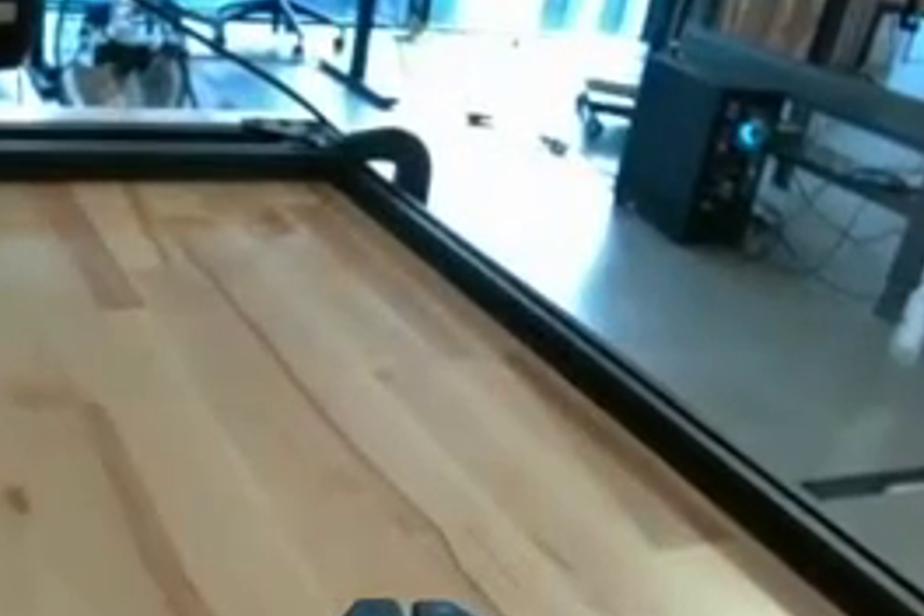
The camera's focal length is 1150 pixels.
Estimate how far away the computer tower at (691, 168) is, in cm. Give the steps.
True span ≈ 45.4 cm
Edge pixels: (672, 239), (713, 87)
Span in pixels = √((713 − 672)² + (239 − 87)²) = 157 px
Distance = focal length × true span ÷ span in pixels = 1150 × 45.4 ÷ 157 = 332.5 cm
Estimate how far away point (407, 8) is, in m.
4.922
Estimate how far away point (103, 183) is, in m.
0.744
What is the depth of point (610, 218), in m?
3.649
